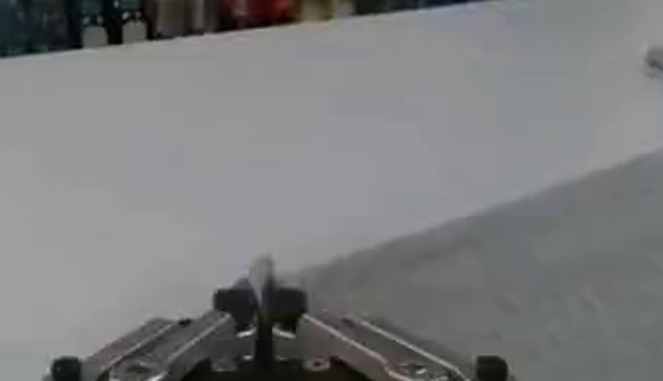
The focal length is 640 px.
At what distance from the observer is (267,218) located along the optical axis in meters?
0.249

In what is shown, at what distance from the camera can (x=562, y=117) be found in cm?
33.1

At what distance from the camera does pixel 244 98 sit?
12.35 inches

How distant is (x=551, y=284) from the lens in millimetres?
242

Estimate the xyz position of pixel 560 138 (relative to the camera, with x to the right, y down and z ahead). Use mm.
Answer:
(104, -25, 317)

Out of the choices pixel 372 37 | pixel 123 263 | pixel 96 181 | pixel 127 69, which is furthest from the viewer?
pixel 372 37

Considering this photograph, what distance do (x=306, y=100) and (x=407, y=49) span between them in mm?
85

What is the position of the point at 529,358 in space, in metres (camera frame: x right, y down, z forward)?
(0.060, 0.051, 0.215)

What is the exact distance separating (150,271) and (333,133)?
0.376ft

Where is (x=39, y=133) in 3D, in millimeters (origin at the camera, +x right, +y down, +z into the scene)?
(-131, -26, 272)

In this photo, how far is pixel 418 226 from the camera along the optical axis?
0.257m

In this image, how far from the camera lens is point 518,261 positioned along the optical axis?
25.0cm

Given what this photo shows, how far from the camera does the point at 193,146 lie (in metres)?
0.278

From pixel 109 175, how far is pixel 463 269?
0.142 metres

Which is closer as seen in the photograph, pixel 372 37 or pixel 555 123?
pixel 555 123

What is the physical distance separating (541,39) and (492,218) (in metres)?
0.176

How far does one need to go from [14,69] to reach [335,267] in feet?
0.672

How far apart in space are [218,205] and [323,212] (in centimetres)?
4.1

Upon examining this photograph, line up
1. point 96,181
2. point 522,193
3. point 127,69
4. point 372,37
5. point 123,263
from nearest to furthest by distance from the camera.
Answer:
point 123,263
point 96,181
point 522,193
point 127,69
point 372,37

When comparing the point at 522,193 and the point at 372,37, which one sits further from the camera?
the point at 372,37

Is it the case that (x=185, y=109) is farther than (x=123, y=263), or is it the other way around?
(x=185, y=109)

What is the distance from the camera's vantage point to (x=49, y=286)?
208 millimetres

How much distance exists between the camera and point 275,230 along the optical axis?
244 millimetres
